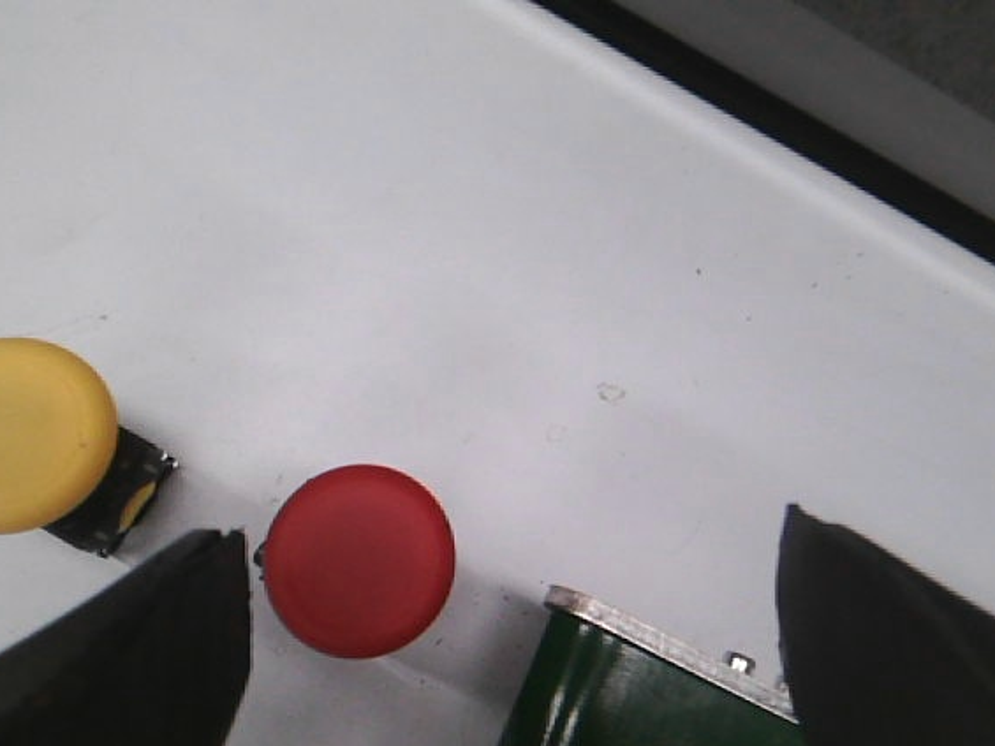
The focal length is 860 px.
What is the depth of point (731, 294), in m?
0.296
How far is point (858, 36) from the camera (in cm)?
26.3
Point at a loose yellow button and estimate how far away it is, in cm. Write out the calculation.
Position in the image: (18, 433)
Endpoints: (40, 529), (73, 352)
Apparent size = √((73 - 40)² + (529 - 352)²) = 180 px
Actual size ≈ 3.5 cm
Distance = focal length · actual size / apparent size = 860 · 3.5 / 180 = 16.7 cm
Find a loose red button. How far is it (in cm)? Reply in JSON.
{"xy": [360, 560], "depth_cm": 17.5}
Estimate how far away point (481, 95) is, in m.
0.295
